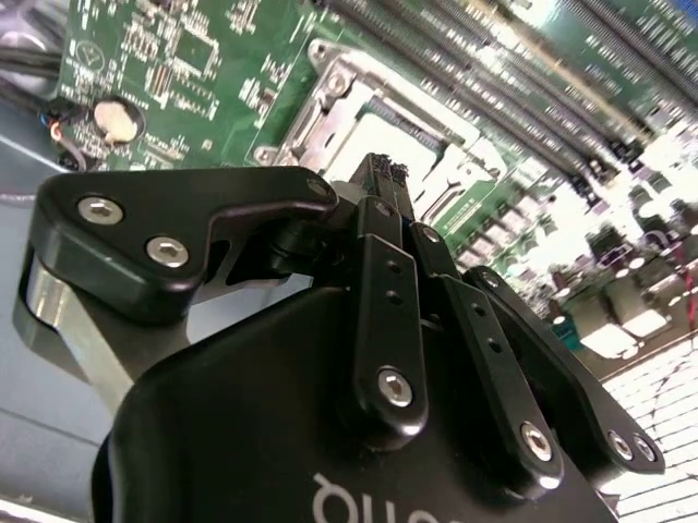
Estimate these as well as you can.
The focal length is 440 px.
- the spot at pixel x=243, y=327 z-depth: 7.5 cm
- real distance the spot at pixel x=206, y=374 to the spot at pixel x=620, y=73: 19.0 cm
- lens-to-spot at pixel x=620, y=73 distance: 16.9 cm
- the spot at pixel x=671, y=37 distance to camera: 16.0 cm
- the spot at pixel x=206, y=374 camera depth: 6.3 cm
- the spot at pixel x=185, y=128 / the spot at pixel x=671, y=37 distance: 20.5 cm
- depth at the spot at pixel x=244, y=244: 10.4 cm
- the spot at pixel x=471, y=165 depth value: 19.9 cm
